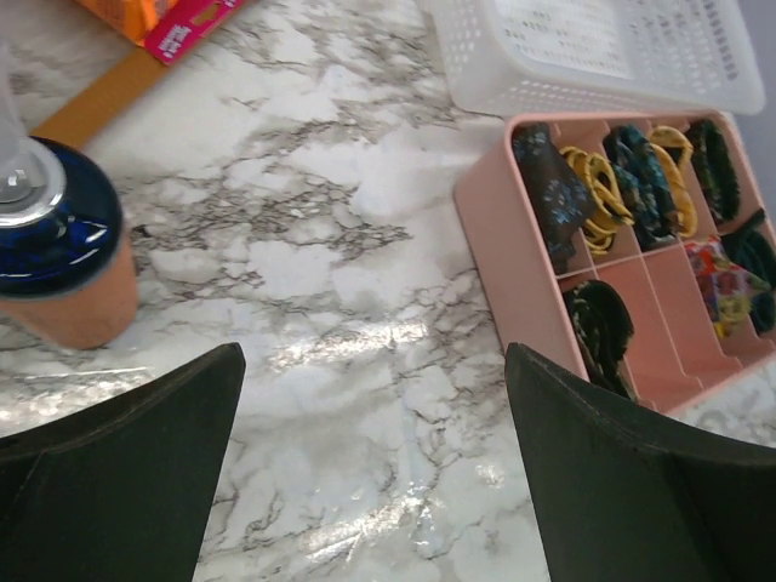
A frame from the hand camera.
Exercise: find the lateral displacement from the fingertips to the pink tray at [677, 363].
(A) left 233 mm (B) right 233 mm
B
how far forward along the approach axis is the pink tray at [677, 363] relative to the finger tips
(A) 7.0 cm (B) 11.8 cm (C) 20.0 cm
B
